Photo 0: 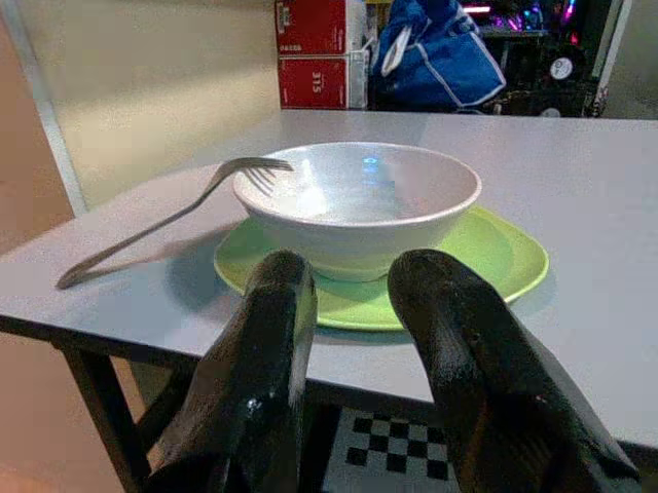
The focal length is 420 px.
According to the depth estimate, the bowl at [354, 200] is 33.1 centimetres from the camera.
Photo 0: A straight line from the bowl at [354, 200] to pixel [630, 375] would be 20.5 centimetres long.
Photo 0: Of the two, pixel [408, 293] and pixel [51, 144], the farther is pixel [51, 144].
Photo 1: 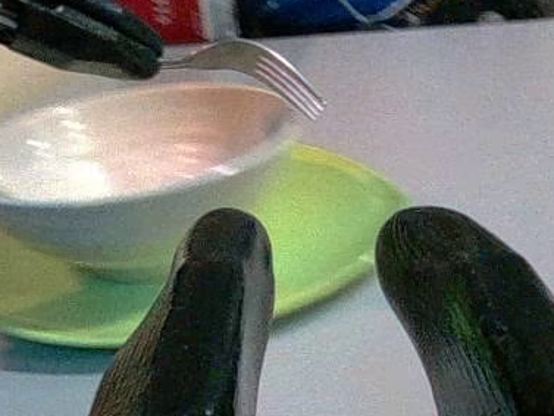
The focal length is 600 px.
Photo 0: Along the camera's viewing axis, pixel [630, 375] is 20.6 centimetres out.
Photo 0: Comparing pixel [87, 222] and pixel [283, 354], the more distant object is pixel [87, 222].
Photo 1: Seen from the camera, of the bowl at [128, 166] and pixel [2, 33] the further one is the bowl at [128, 166].
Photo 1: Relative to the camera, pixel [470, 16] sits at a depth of 104.8 centimetres.
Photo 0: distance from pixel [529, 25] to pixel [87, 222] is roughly 125.8 centimetres
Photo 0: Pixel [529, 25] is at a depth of 117.0 centimetres.
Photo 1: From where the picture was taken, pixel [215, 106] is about 33.5 centimetres away.
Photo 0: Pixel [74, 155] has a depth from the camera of 44.5 centimetres.
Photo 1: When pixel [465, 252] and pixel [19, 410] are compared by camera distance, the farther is pixel [19, 410].
